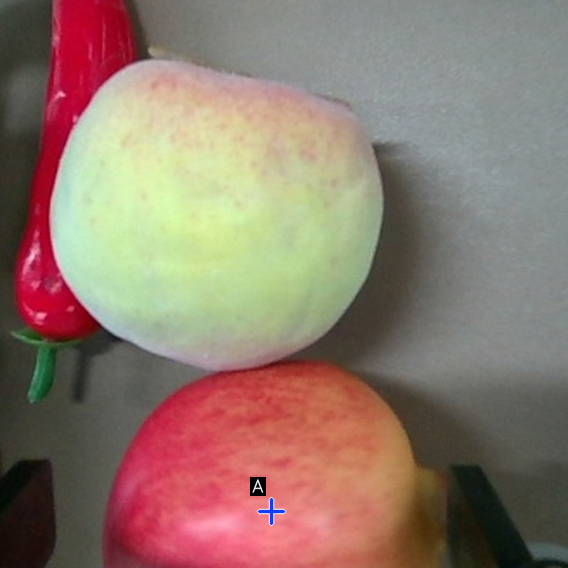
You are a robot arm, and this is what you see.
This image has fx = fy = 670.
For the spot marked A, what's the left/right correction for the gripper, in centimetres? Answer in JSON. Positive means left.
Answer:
{"left_cm": -0.5}
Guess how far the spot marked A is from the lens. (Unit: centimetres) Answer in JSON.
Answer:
{"result_cm": 13.1}
